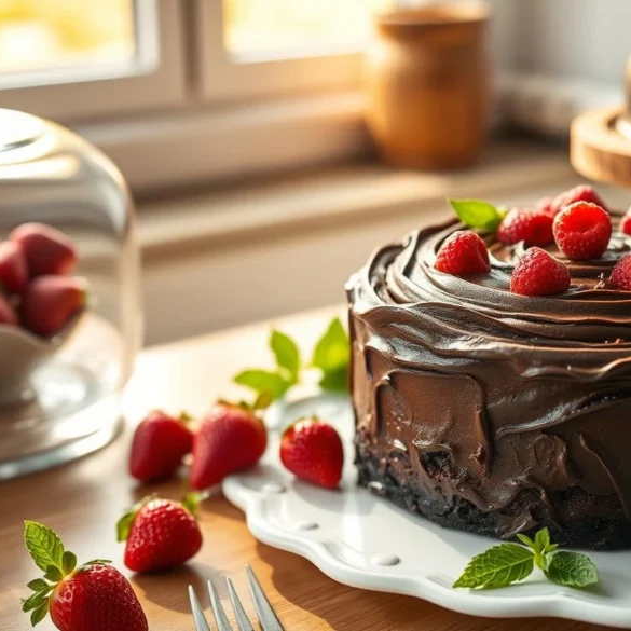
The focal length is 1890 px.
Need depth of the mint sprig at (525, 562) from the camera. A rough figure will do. The z-distance from the camera to the mint sprig at (525, 562) is 67 centimeters.
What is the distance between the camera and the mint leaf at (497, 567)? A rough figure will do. The photo places the mint leaf at (497, 567) at a depth of 66 centimeters.
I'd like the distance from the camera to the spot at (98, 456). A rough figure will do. The estimated depth of the spot at (98, 456) from the camera is 80 centimeters.
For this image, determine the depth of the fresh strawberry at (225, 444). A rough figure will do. Along the camera's viewing axis, the fresh strawberry at (225, 444) is 76 centimeters out.
